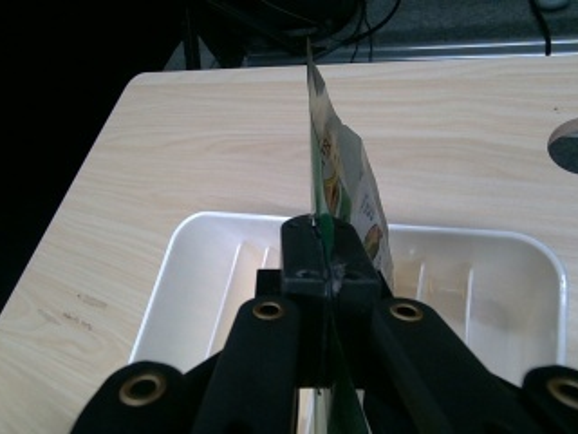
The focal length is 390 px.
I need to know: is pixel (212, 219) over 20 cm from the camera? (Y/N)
Y
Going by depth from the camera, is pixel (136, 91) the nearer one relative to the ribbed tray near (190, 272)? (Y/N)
N
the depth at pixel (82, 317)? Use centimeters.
Its depth is about 40.9 cm.
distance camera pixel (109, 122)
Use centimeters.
It's roughly 54.0 cm from the lens.
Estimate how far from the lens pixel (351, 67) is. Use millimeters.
Depth: 400 mm.
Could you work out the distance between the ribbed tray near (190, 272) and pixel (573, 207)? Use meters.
approx 0.269 m
